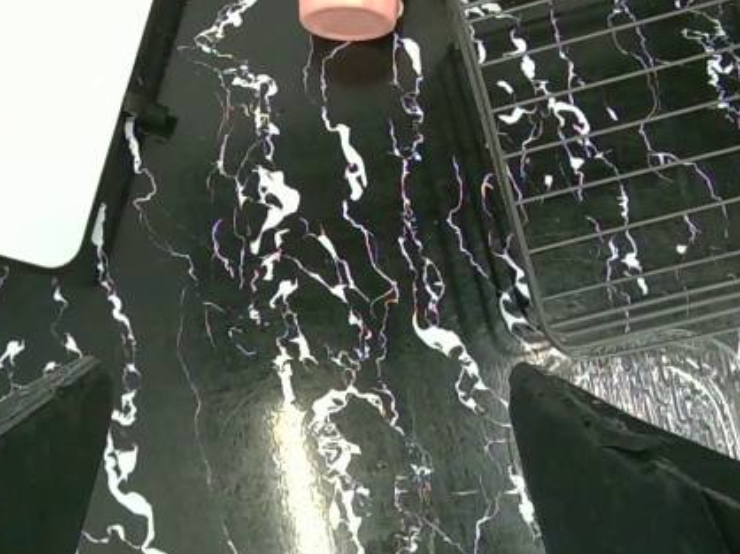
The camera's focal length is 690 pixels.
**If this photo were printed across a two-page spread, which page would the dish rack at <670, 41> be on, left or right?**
right

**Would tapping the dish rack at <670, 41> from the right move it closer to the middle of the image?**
yes

